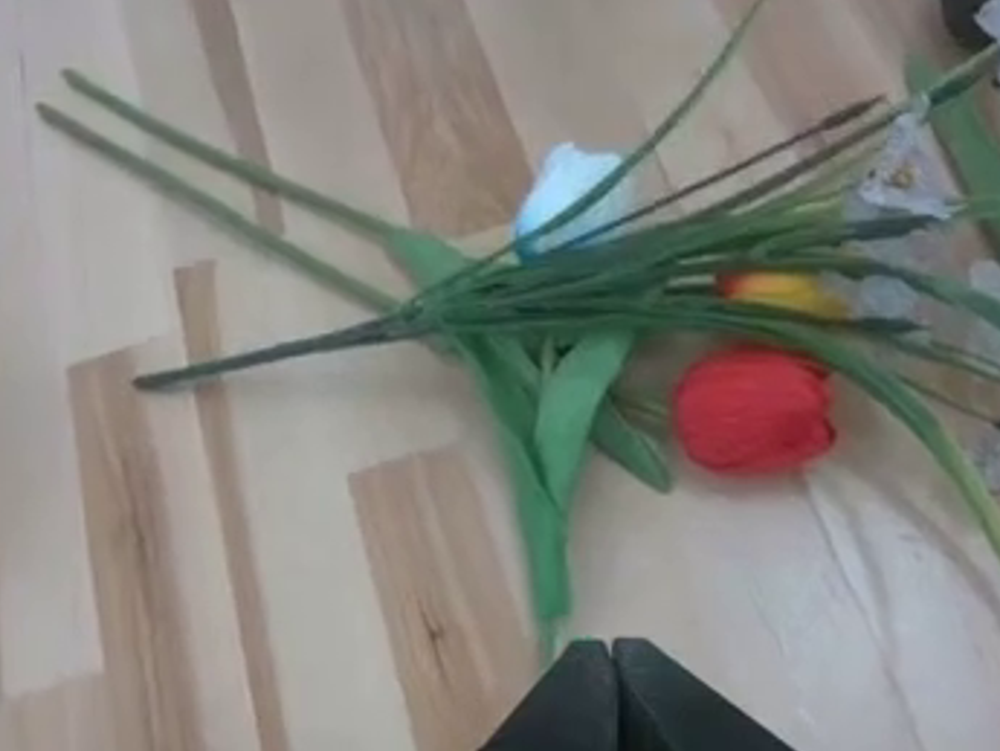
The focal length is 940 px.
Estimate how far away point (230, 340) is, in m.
0.33
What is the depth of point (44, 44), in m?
0.39
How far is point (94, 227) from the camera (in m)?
0.35
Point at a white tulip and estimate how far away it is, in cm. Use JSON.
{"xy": [572, 189], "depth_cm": 28.8}
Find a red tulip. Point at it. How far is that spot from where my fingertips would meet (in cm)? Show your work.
Where the fingertips would meet: at (609, 672), depth ≈ 10.9 cm
Red tulip: at (755, 410), depth ≈ 26.5 cm
Ahead = object depth − fingertip depth = 26.5 − 10.9 = 15.6 cm
Right of the fingertips ≈ 5.6 cm
Down from the fingertips ≈ -4.7 cm
Total distance = √(ahead² + right² + down²) = √(15.6² + 5.6² + (-4.7)²) = 17.2 cm
